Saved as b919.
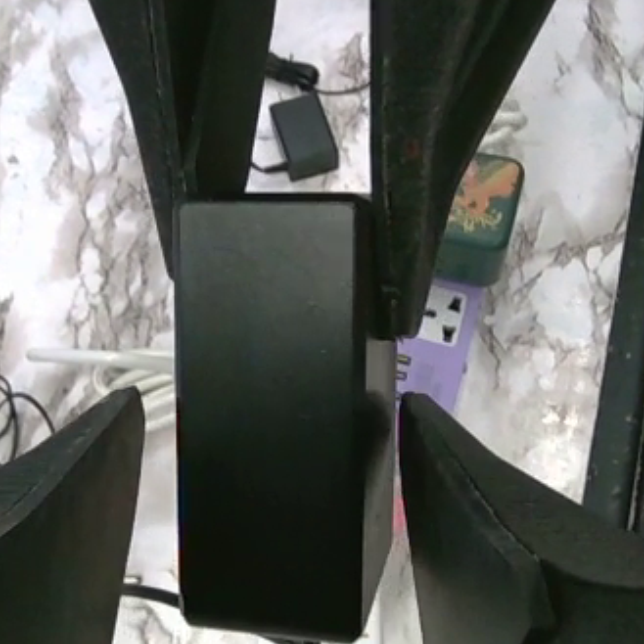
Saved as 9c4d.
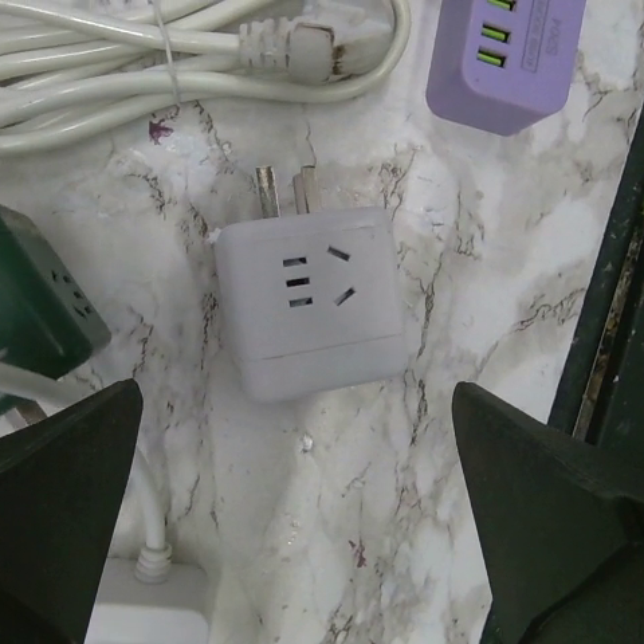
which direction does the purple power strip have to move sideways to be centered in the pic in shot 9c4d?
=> Left
